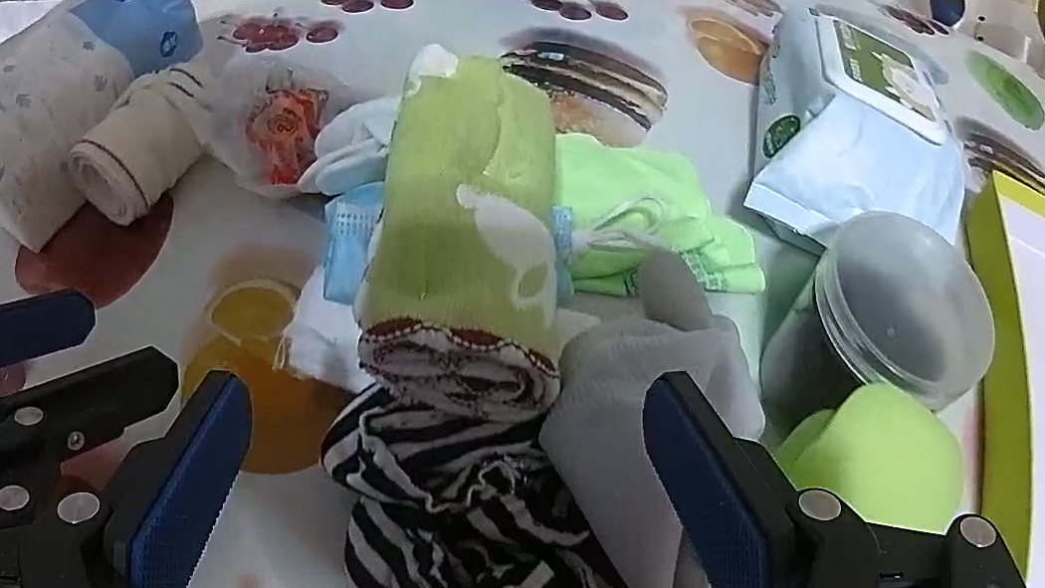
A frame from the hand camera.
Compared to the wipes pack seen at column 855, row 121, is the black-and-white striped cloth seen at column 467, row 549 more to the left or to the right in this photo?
left
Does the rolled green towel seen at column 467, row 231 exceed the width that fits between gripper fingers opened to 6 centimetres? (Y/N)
N
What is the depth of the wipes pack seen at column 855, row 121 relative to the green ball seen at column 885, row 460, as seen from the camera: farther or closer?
farther
